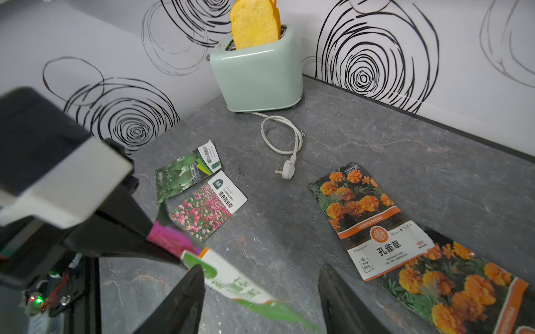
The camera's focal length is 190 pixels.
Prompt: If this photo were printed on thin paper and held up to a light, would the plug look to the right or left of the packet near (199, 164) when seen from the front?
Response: Right

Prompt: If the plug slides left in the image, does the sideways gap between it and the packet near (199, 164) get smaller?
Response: Yes

